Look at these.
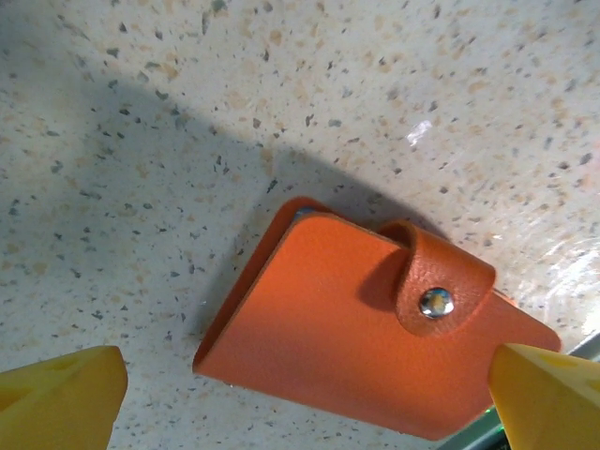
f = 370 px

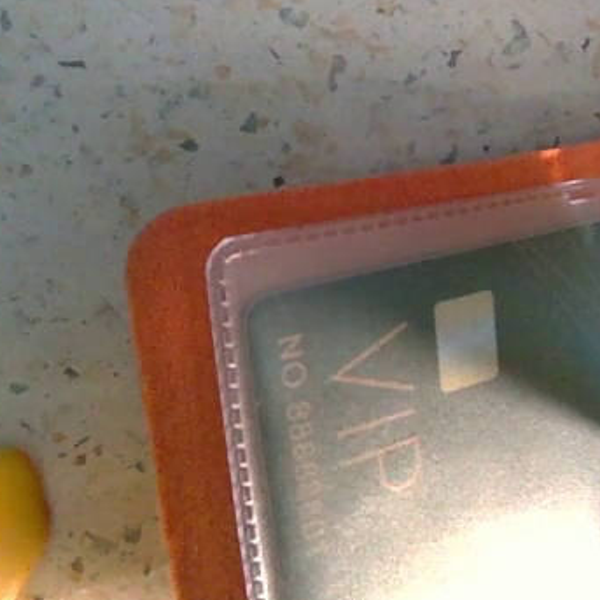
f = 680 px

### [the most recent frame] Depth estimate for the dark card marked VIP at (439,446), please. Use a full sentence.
Relative to the camera, the dark card marked VIP at (439,446) sits at a depth of 7.9 centimeters.

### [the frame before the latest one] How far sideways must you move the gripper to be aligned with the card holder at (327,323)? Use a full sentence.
The side offset from the fingertips to the card holder at (327,323) works out to 0.7 centimeters to the right.

